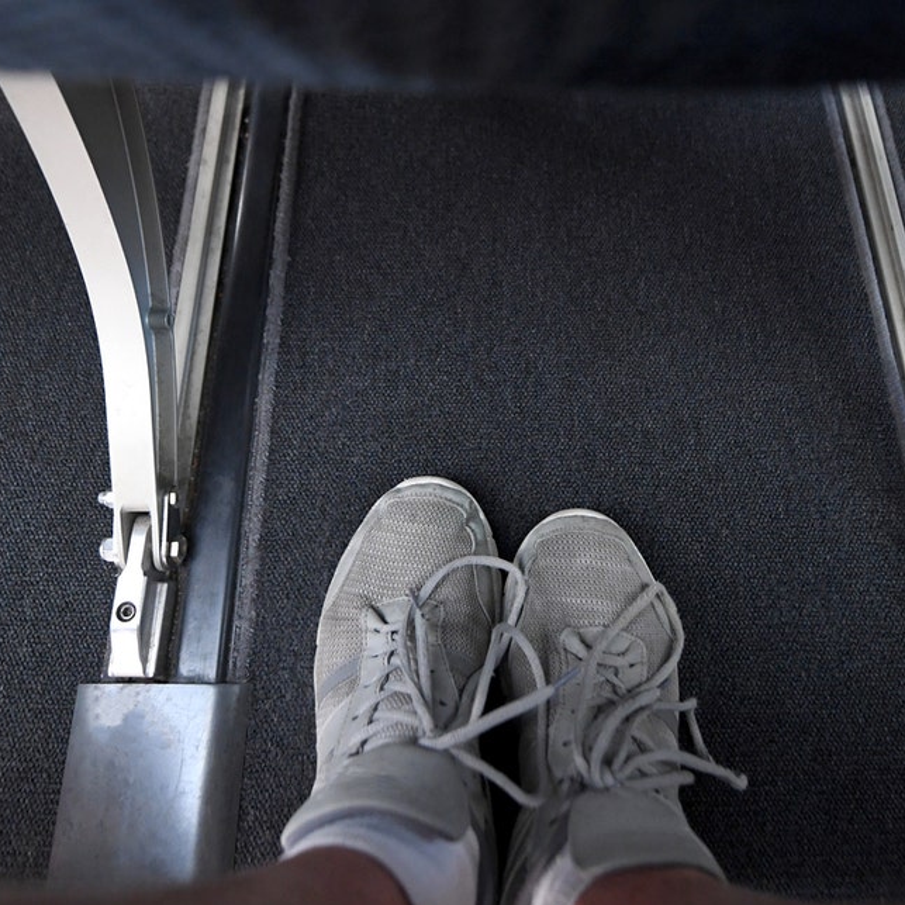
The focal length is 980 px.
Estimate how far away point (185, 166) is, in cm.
61.9
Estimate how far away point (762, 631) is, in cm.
54.0
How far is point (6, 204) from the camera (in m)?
0.607
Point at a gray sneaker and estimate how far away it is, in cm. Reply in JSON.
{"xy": [410, 672], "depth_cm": 47.5}
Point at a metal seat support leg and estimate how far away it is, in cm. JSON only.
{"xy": [154, 404], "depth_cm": 47.2}
